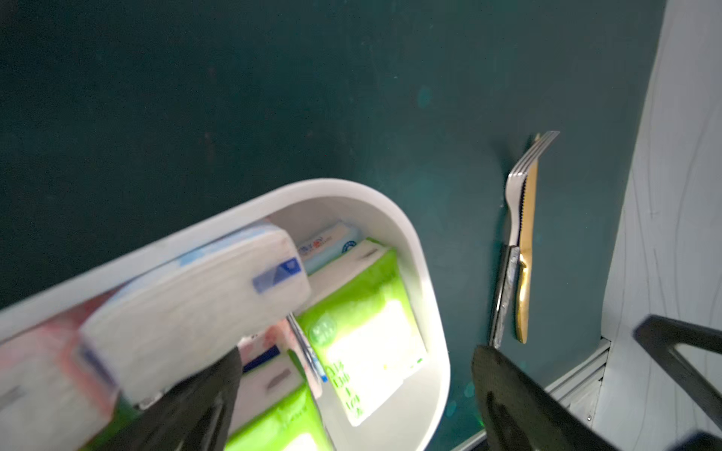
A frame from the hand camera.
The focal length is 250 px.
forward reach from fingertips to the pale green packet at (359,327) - 1.6 cm.
